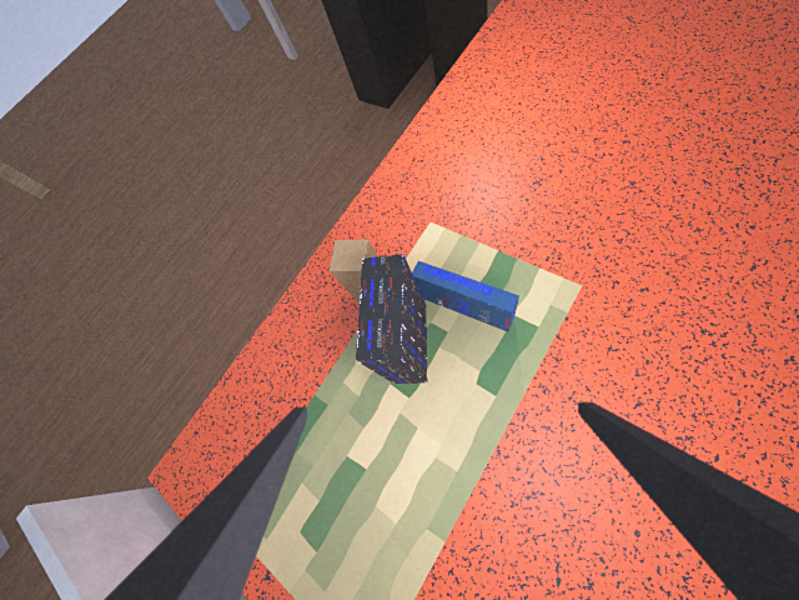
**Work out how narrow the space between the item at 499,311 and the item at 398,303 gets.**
1 cm

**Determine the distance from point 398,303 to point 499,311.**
18 cm

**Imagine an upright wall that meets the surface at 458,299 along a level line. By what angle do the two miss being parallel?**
1 deg

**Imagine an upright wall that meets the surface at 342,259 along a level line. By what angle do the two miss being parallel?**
90 deg

